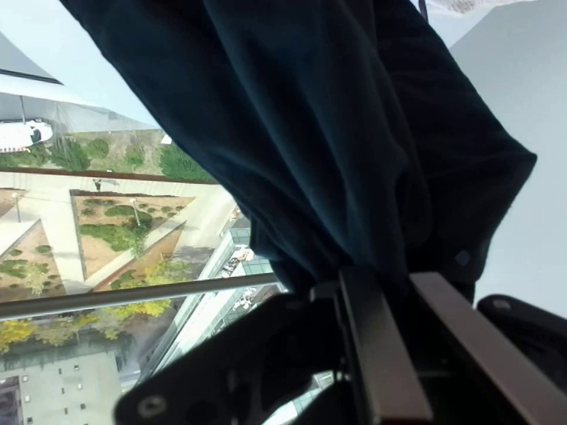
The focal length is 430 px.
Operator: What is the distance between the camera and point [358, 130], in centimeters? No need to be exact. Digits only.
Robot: 13
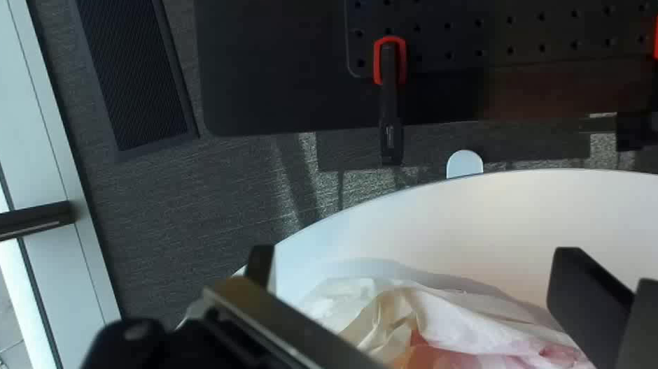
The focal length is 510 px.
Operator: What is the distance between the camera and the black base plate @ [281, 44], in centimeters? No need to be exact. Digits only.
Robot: 49
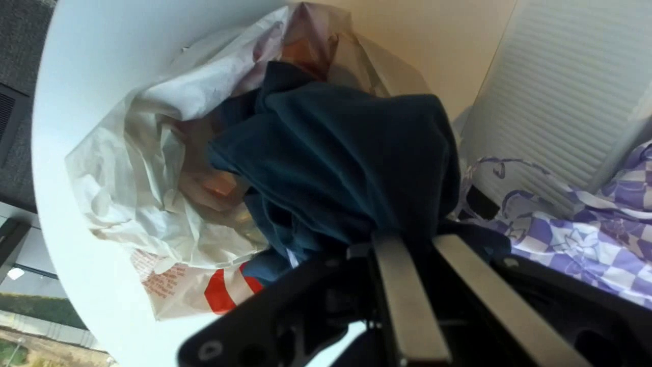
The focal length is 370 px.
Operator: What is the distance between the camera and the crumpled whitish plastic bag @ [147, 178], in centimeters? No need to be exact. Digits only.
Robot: 29
